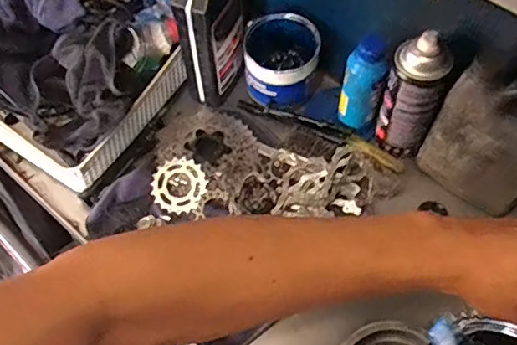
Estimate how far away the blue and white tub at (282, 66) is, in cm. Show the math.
Edge pixels: (282, 12), (282, 108)
Physical span: about 13.5 cm
Apparent span = 108 - 12 = 96 px
Focal length: about 520 px
Distance from the camera = focal length * physical span / apparent span = 520 * 13.5 / 96 = 73.1 cm
